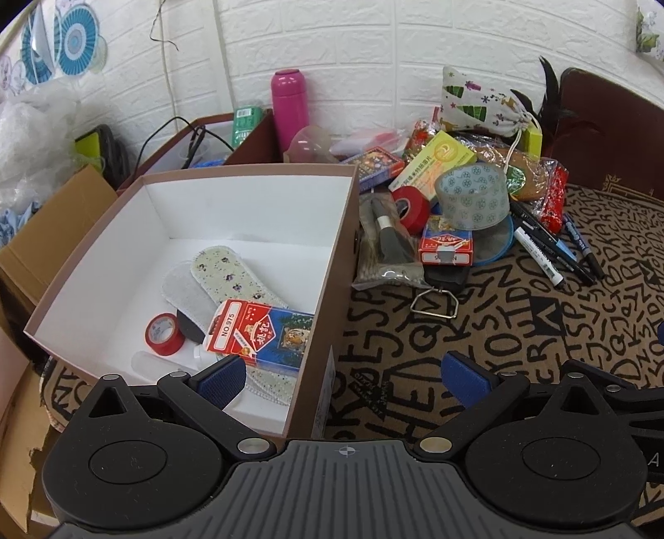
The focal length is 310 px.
Query: For this image, determine the depth of the red tape roll at <165, 333>. Use centimetres.
Result: 30.5 centimeters
Query: How far is the red tape roll at <165, 333> to the pink bottle at <289, 110>? Use centimetres.
Result: 43.1 centimeters
Query: How much farther from the camera is the pink bottle at <289, 110> than the printed drawstring bag at <481, 101>? Use centimetres.
Result: 13.8 centimeters
Query: what depth is the card pack at <261, 336> at
Use centimetres.
Result: 27.0 centimeters
Query: How far away does the spot at pixel <167, 352> sit from the point where this was shot? Use centimetres.
Result: 30.0 centimeters
Query: Which one's nearer, the spot at pixel <357, 384> or the spot at pixel <521, 199>?
Result: the spot at pixel <357, 384>
Query: Is the spot at pixel <216, 485> at a shallower depth than the spot at pixel <140, 59>? Answer yes or no.
Result: yes
Query: Let me know how far beyond the spot at pixel <496, 200> the spot at pixel <395, 187> sits along the viewing direction. Use centimetres.
Result: 11.5 centimeters
